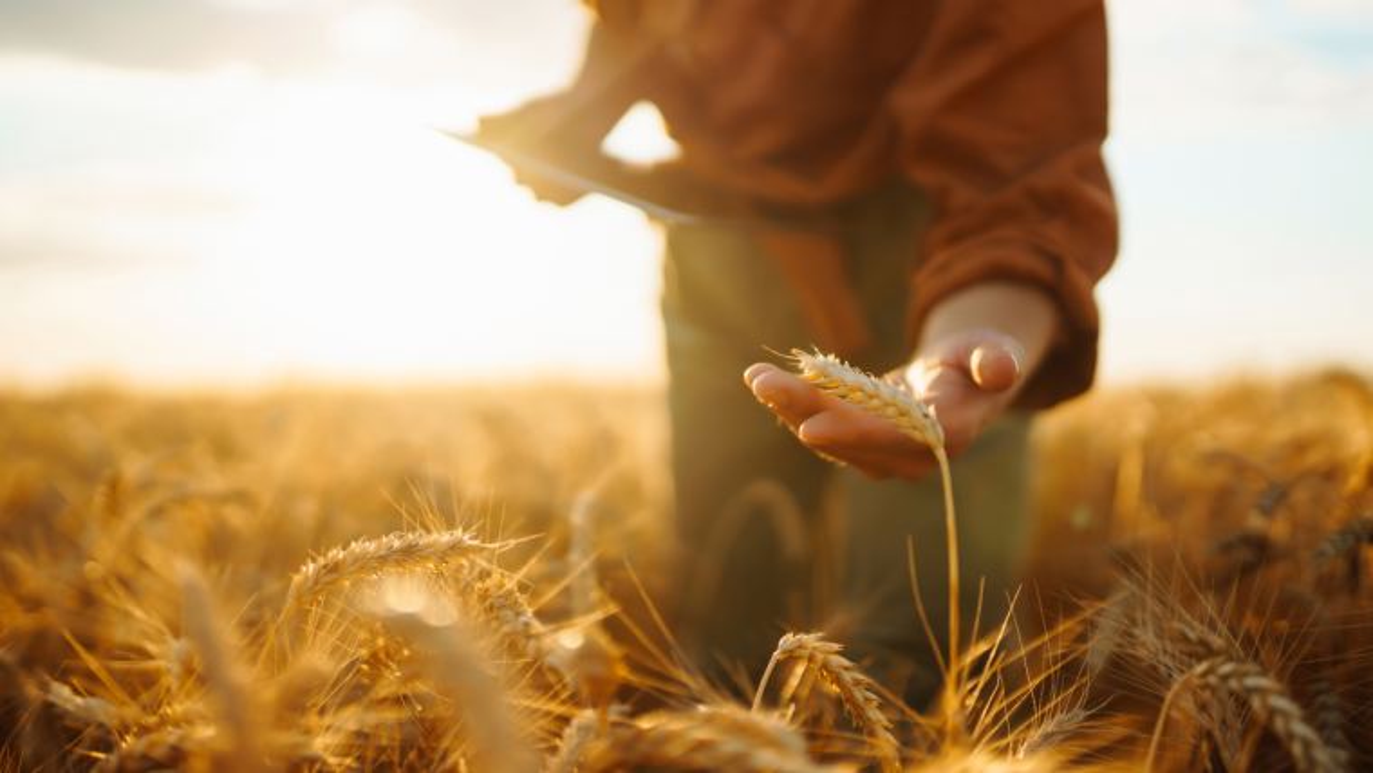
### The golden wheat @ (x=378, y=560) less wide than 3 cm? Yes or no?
Yes

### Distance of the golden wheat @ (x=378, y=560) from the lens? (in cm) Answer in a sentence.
In camera coordinates, the golden wheat @ (x=378, y=560) has a depth of 56.9 cm.

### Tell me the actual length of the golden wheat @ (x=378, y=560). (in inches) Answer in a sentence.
Lengthwise, the golden wheat @ (x=378, y=560) comes in at around 4.0 in.

